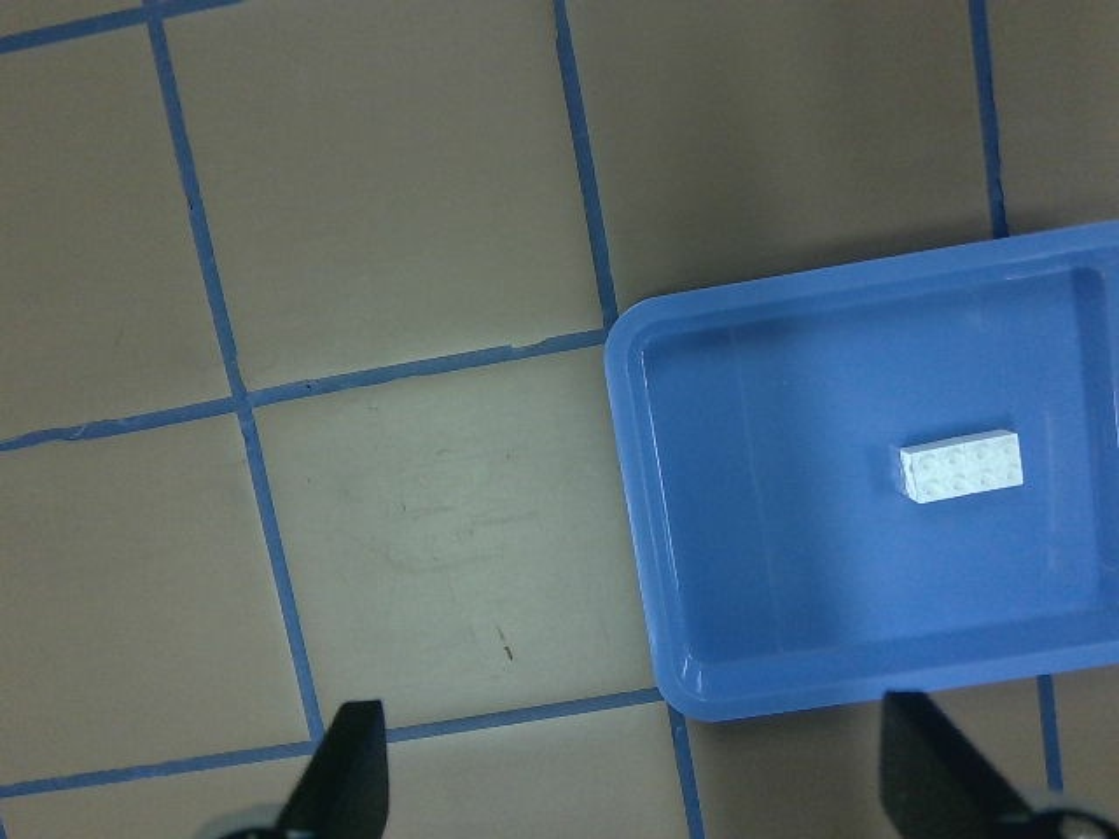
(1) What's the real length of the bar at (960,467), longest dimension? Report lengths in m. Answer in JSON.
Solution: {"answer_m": 0.071}
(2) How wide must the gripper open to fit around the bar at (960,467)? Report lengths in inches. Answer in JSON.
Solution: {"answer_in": 1.4}
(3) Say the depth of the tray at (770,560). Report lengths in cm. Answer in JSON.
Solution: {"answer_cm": 52.1}
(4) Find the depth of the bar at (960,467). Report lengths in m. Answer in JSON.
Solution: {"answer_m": 0.488}
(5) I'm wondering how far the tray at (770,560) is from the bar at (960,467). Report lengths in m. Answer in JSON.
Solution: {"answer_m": 0.127}
